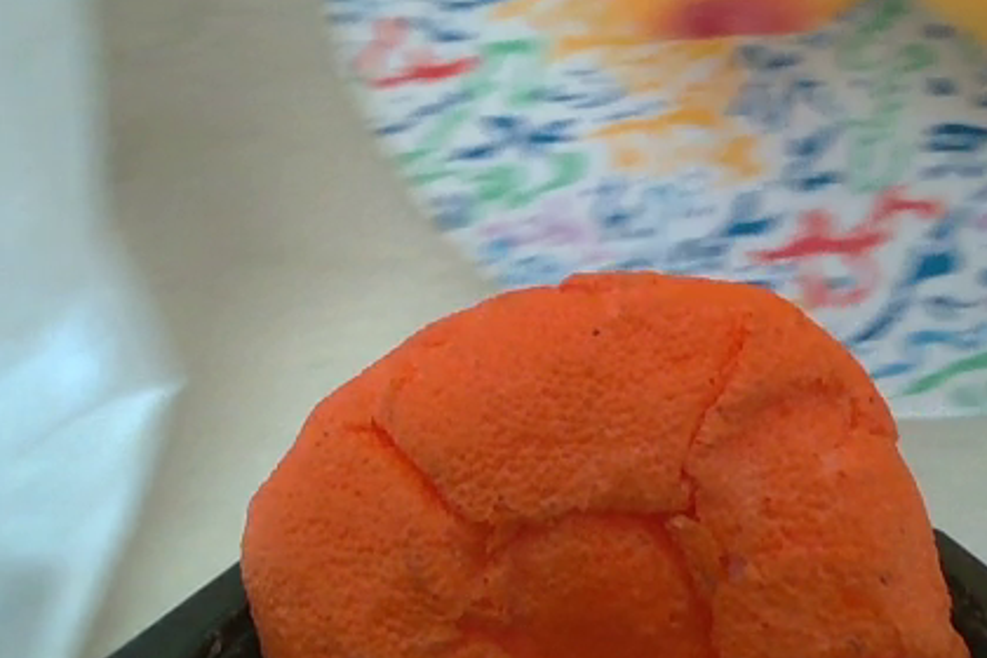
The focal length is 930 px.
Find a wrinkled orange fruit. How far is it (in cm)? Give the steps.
Position in the image: (612, 572)
Edges: (243, 551), (934, 551)
Span in pixels = 934 - 243 = 691 px
Actual span ≈ 5.7 cm
Distance from the camera = focal length * actual span / span in pixels = 930 * 5.7 / 691 = 7.7 cm
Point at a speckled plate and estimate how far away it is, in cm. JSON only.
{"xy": [804, 207], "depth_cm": 19.2}
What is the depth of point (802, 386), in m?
0.078
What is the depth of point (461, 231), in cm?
19.8
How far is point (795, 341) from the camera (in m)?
0.080
